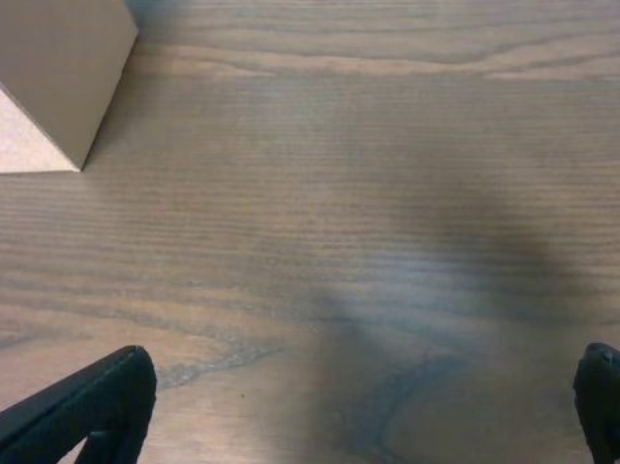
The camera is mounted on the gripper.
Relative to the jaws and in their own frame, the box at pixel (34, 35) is 161 millimeters left, 65 millimeters up and 158 millimeters forward.
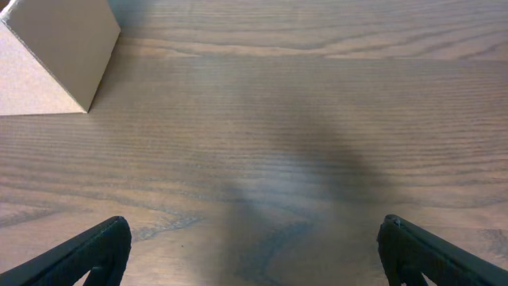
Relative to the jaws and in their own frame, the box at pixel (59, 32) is 162 millimeters left, 65 millimeters up and 158 millimeters forward.
